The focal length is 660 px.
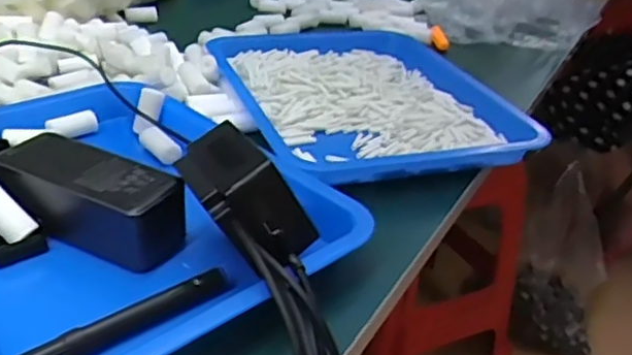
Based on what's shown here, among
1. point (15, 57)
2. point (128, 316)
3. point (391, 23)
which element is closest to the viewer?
point (128, 316)

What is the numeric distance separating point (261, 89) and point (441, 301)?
1.171 m

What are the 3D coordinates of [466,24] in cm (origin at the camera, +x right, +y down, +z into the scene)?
(21.0, -21.4, 91.9)

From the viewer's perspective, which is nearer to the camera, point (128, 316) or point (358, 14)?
point (128, 316)

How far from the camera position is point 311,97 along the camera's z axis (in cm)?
66.2

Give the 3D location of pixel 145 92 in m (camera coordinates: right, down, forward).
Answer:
(-0.152, -0.076, 0.586)

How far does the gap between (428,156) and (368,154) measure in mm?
53

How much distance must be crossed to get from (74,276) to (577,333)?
135.2cm

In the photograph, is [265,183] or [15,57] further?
[15,57]

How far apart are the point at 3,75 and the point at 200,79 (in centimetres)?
19.1

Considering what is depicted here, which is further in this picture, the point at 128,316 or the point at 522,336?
the point at 522,336

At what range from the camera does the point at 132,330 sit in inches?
14.50

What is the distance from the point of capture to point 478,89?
2.236ft

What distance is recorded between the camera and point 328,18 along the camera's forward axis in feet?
3.000

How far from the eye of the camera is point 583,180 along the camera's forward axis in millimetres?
1491

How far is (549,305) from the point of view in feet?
4.841

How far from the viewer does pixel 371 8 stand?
0.947 m

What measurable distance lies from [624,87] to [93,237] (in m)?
1.298

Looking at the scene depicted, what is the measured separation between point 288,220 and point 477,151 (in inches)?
9.92

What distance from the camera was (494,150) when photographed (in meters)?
0.590

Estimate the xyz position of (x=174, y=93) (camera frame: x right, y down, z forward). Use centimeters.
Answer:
(-13.6, -8.1, 63.1)

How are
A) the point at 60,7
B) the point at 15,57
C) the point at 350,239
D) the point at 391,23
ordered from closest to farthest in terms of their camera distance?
the point at 350,239
the point at 15,57
the point at 60,7
the point at 391,23

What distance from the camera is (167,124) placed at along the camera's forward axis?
0.567 metres
